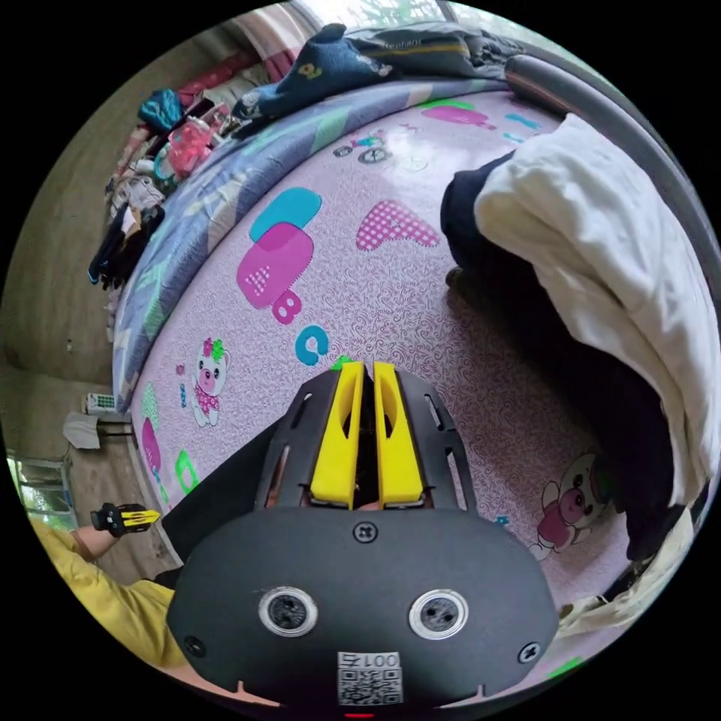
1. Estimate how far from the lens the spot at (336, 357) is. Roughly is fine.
roughly 8 inches
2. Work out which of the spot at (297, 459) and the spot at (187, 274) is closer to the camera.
the spot at (297, 459)
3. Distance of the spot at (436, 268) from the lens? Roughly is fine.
roughly 7 inches
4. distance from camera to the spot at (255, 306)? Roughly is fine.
roughly 10 inches
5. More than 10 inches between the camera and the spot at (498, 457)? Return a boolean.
false
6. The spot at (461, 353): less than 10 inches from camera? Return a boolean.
true
